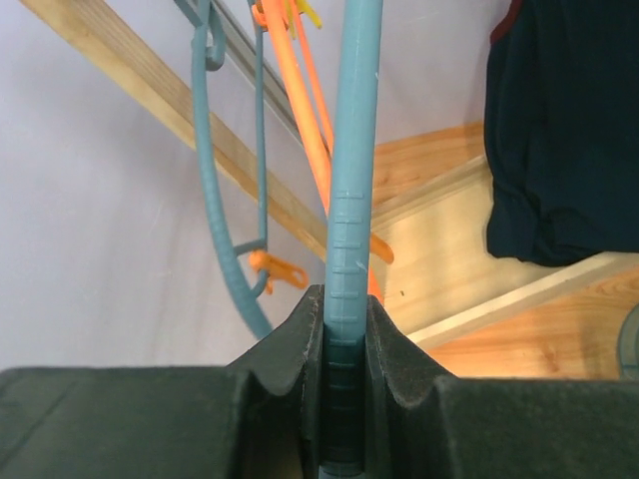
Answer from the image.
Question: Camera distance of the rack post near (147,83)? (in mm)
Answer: 300 mm

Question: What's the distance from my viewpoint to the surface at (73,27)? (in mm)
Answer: 261 mm

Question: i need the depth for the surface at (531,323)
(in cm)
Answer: 56.7 cm

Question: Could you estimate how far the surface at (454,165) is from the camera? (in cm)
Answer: 73.1 cm

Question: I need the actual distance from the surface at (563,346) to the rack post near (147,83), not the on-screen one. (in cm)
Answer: 55.3 cm

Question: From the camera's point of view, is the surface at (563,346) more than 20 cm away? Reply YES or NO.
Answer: YES

